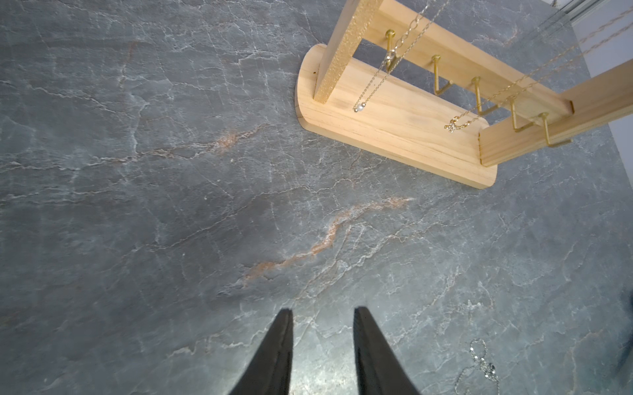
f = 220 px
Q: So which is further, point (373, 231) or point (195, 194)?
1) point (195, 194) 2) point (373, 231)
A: 2
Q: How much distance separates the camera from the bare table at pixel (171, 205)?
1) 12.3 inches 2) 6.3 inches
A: 2
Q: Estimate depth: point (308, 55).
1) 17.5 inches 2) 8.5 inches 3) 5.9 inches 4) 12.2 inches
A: 2
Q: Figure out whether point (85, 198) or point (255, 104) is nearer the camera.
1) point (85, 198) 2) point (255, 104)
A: 1
